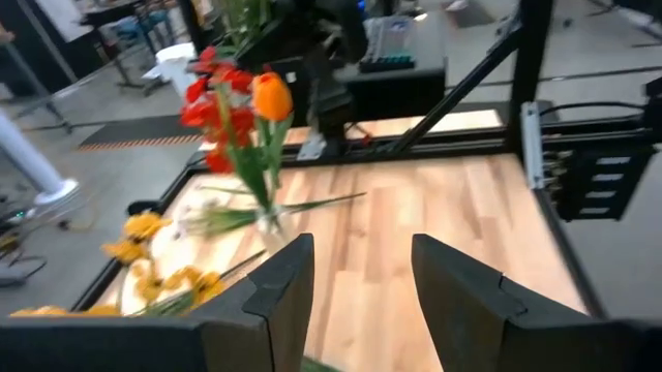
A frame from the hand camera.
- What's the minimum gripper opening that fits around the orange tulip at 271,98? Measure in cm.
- Approx. 3.6 cm
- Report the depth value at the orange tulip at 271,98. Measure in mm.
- Approx. 311 mm
